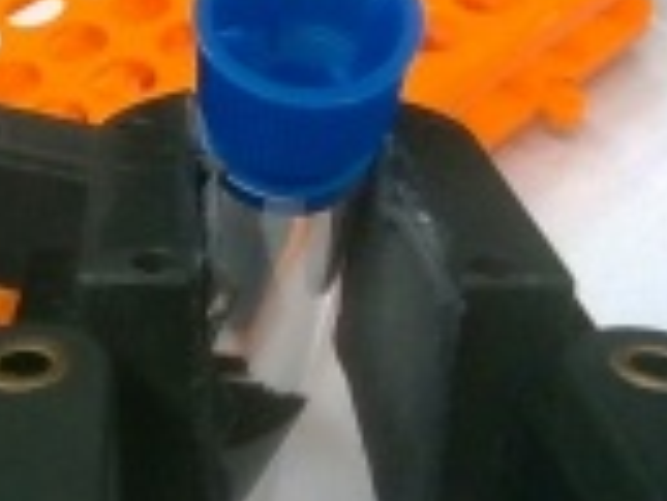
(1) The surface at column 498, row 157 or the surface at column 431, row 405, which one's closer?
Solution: surface at column 431, row 405
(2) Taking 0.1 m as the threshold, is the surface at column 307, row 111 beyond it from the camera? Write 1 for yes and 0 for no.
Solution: 0
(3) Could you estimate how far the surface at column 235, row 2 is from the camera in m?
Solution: 0.076
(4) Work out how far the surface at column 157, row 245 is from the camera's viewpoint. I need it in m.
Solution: 0.076
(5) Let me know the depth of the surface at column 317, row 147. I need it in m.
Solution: 0.076
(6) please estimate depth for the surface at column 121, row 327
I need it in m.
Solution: 0.072
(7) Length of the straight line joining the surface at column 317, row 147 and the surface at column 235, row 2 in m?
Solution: 0.012
